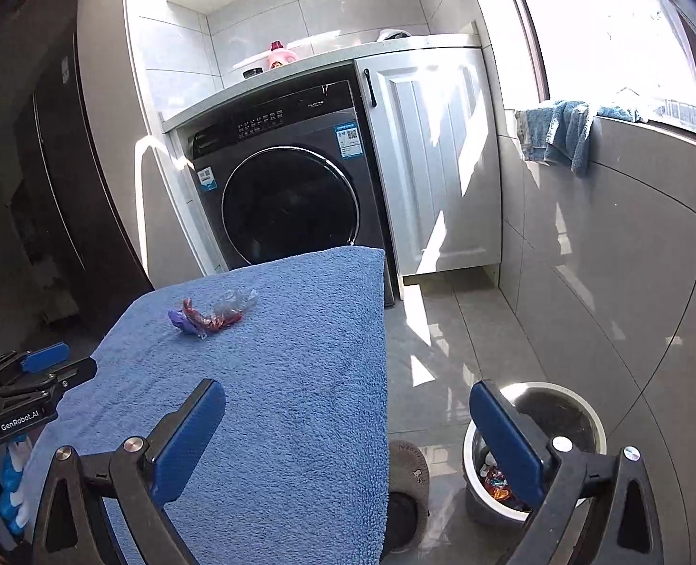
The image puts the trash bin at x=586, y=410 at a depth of 0.329 m.
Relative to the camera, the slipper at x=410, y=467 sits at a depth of 0.523 m.
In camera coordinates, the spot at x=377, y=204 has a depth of 0.952 m.
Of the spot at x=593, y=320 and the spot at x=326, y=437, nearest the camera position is the spot at x=326, y=437.
